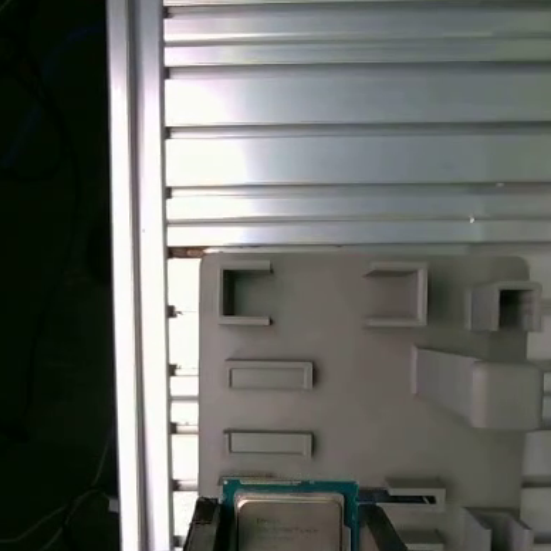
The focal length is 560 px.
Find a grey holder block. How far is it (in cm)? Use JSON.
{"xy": [493, 394], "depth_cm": 23.5}
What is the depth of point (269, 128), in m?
0.375
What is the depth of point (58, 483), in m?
1.246
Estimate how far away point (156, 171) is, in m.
0.377
